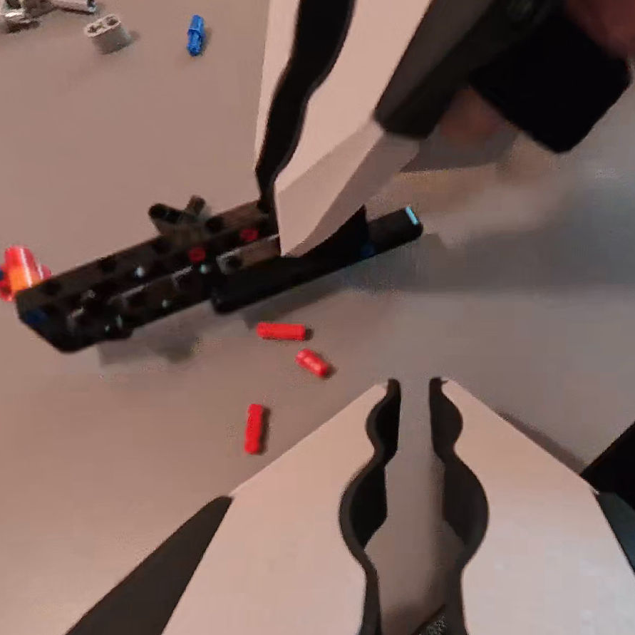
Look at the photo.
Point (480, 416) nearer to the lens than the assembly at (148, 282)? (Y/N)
Y
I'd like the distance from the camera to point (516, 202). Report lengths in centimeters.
21 centimeters
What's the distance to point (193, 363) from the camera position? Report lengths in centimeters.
20 centimeters
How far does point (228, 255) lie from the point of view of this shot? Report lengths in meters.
0.19 meters
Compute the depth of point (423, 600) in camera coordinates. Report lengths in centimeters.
14 centimeters
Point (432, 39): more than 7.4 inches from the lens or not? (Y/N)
N
